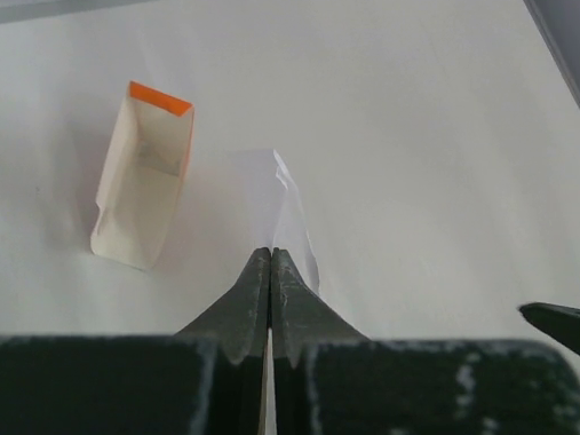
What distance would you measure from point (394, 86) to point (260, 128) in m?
0.201

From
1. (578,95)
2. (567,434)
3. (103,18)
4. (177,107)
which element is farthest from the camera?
(578,95)

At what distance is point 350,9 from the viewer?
0.597 m

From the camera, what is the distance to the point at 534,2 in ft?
2.502

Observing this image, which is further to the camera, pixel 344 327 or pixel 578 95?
pixel 578 95

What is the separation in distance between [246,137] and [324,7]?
22.4cm

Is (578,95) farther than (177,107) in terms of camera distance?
Yes

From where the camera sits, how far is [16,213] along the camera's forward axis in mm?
412

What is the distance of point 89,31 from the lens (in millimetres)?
473

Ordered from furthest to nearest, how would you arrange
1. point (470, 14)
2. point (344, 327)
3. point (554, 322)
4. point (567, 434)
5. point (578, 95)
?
point (578, 95) > point (470, 14) > point (554, 322) > point (344, 327) > point (567, 434)

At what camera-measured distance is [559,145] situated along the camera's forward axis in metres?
0.665

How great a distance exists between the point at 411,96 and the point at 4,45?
48.1 cm

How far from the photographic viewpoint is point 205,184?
478mm

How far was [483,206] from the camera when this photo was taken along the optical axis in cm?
59.4

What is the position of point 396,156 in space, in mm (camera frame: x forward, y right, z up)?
(567, 134, 77)

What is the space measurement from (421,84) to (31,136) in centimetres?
48.0

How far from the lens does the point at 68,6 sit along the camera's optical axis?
0.474 m

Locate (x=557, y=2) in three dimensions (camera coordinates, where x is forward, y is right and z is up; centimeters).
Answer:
(74.7, 44.9, 36.0)

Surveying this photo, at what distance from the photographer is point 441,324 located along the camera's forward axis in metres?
0.534

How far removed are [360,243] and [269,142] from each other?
0.158 meters

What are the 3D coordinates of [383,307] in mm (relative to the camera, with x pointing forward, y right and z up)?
(515, 107, -102)

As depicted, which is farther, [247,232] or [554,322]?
[247,232]

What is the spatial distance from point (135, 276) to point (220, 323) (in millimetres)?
377
